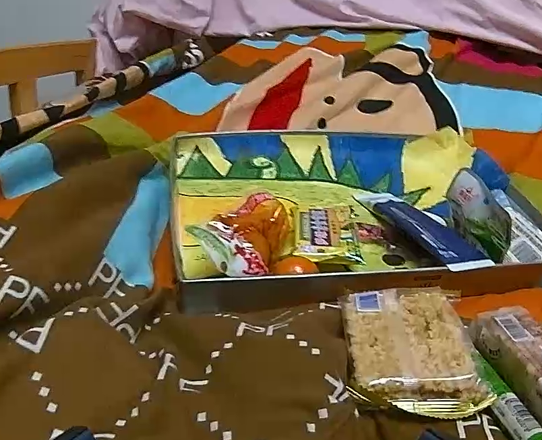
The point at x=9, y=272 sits 11 inches from the camera.
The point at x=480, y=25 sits 28 inches from the camera.
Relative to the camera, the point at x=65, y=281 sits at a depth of 11 inches.
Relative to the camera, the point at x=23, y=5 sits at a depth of 48 inches.
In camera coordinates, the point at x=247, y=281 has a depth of 13 inches.
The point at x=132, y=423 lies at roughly 8 inches from the camera.
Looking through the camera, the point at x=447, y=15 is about 29 inches away.
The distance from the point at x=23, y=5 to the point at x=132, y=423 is 55 inches.
